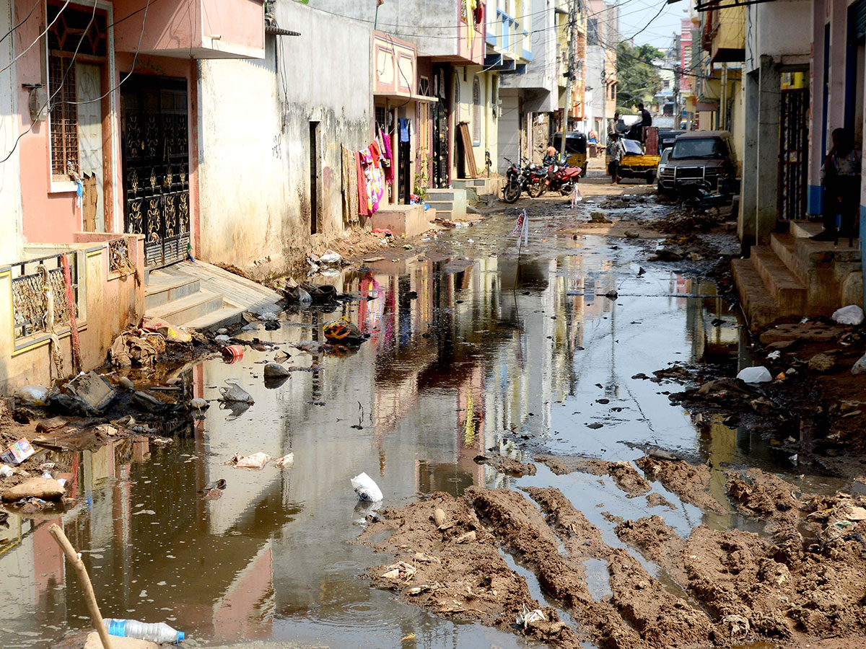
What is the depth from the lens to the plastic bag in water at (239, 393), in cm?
882.0
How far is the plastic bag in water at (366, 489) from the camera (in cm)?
635.9
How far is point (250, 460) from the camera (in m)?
7.053
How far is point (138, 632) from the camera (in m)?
4.465
